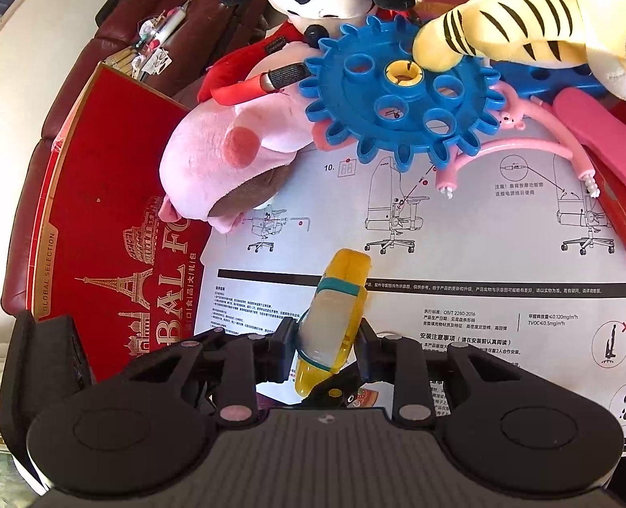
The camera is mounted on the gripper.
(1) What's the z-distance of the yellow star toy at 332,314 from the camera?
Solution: 0.13m.
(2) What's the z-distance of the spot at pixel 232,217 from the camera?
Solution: 0.33m.
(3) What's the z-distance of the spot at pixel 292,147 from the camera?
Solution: 0.25m.
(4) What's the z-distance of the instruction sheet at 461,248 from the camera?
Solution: 0.21m.
